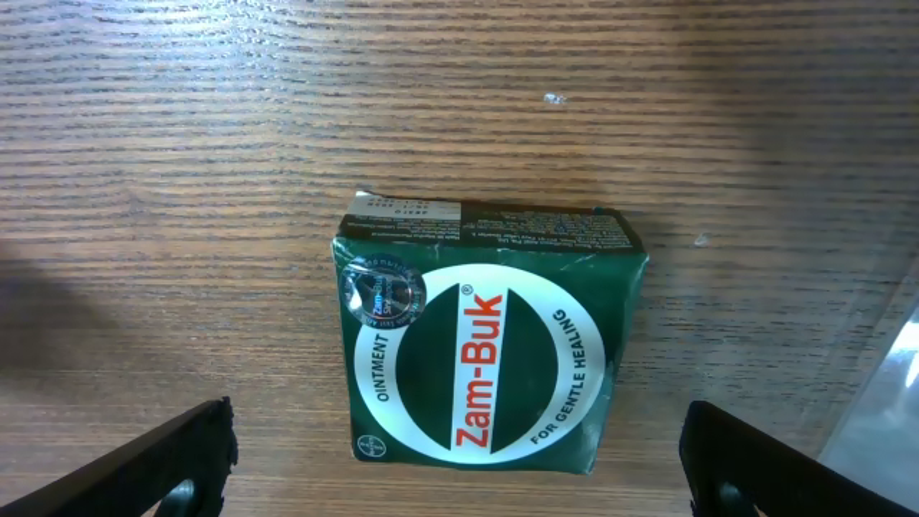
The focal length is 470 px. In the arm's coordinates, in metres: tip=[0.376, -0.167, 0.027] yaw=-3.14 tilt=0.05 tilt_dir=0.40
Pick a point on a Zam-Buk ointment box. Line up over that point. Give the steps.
Zam-Buk ointment box: at (488, 345)
Where the gripper would land: (459, 387)
Error right in the picture ≈ 0.006 m
Error up in the picture ≈ 0.012 m
Picture right, in the arm's axes = (cos(yaw), sin(yaw)) = (cos(-3.14), sin(-3.14)) = (-1.000, -0.002)
Picture up, in the arm's axes = (-sin(yaw), cos(yaw)) = (0.002, -1.000)
Move = error right · picture right + error up · picture up = 0.006 · (-1.000, -0.002) + 0.012 · (0.002, -1.000) = (-0.006, -0.012) m
Goal = tip + move = (0.376, -0.167) + (-0.006, -0.012) = (0.370, -0.179) m
Length of the move = √((-0.006)² + (-0.012)²) = 0.013 m
Lined up to begin with (within 0.02 m)? 0.013 < 0.02, so yes
